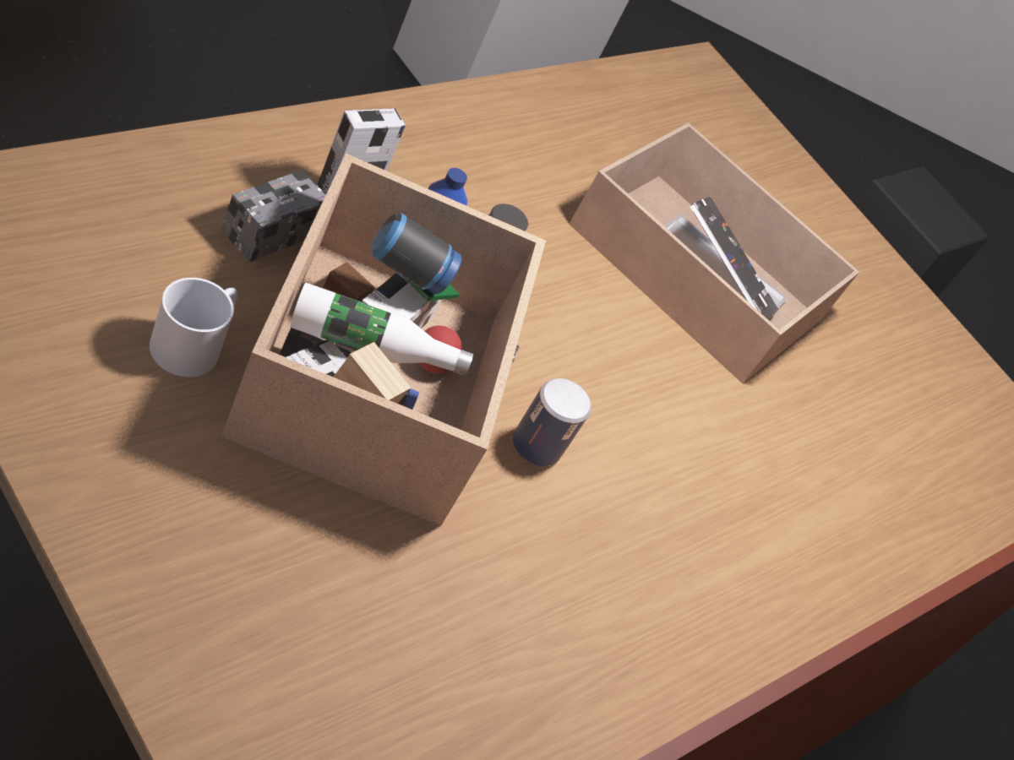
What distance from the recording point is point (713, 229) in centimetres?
217.5

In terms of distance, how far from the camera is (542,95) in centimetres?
246.8

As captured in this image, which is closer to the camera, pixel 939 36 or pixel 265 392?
pixel 265 392

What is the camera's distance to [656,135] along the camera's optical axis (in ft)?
8.26

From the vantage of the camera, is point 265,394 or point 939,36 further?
point 939,36

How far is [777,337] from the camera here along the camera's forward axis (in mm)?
2105

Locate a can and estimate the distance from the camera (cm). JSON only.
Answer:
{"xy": [552, 422], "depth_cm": 185.5}

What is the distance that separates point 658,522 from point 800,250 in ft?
2.04

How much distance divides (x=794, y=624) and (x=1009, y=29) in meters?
2.61

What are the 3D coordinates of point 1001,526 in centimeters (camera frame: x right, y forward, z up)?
(77.2, 219.7, -22.9)

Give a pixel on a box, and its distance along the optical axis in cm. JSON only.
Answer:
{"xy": [272, 214], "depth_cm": 193.6}

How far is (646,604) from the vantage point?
6.053ft

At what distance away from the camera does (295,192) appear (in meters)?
1.98

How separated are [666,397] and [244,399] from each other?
683 millimetres

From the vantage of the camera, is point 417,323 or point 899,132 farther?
point 899,132

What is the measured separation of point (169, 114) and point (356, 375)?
1558 mm

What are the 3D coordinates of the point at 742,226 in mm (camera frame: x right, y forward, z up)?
(396, 2372, 258)

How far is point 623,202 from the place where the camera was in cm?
218.3

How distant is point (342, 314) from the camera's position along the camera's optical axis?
176.8cm
